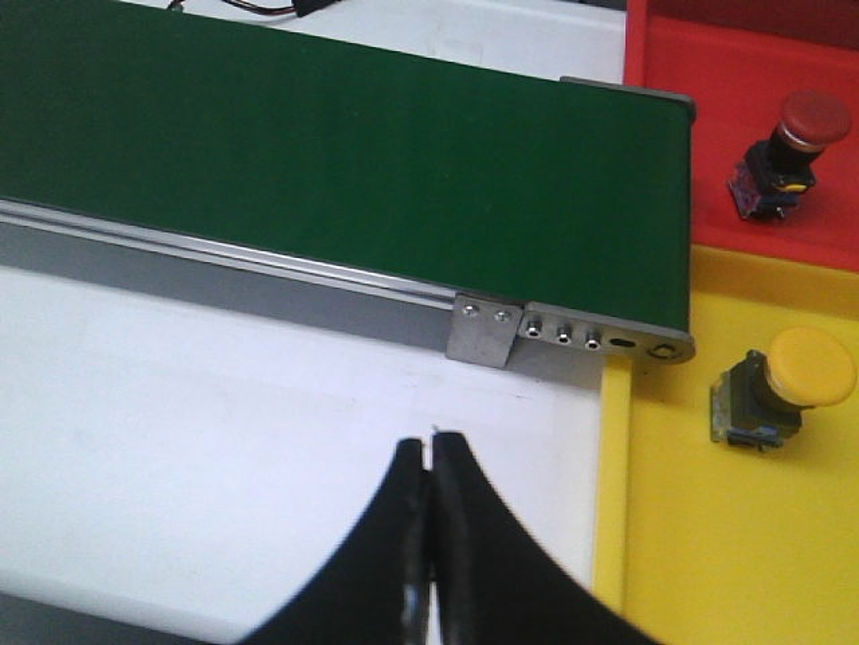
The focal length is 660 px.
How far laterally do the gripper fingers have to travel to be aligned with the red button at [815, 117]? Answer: Right: 20.9 cm.
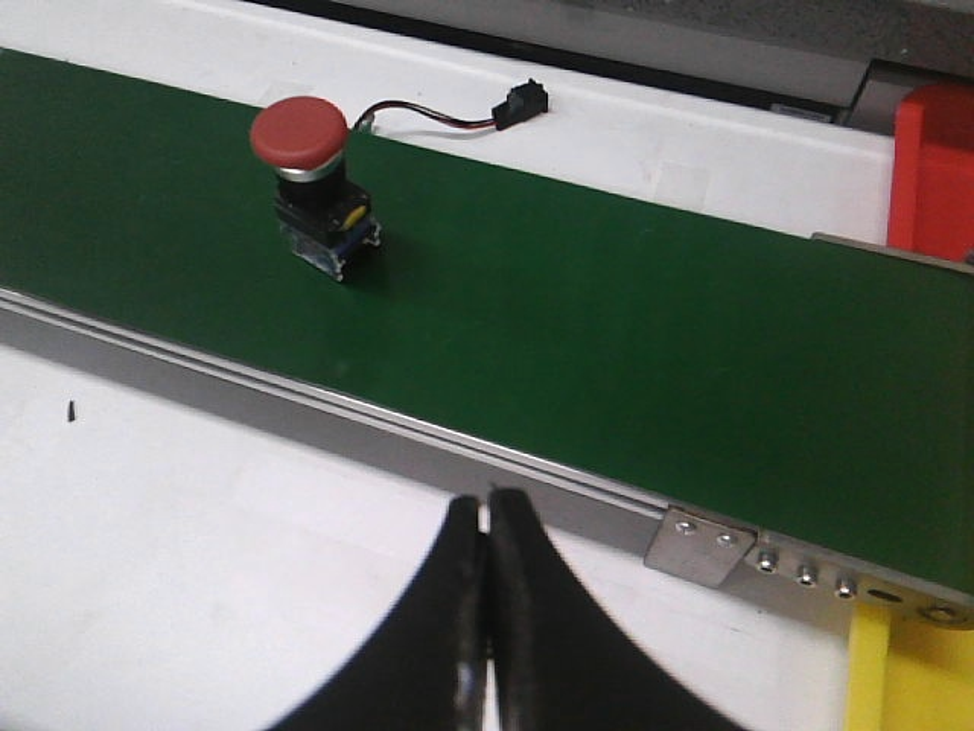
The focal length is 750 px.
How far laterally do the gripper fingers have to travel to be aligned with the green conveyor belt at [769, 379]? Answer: Right: 11.5 cm.
